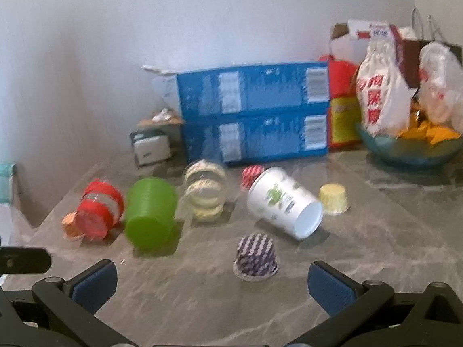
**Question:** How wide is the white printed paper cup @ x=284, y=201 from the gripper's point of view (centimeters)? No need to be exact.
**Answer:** roughly 6 cm

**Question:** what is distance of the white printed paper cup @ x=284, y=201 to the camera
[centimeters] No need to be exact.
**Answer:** 34 cm or so.

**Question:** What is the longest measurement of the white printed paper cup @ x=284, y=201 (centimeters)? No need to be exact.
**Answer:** That's around 9 cm.

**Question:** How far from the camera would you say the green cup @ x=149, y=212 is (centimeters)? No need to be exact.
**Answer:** About 35 cm.

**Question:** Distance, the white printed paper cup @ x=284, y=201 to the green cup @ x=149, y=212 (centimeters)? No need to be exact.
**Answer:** 16 cm or so.

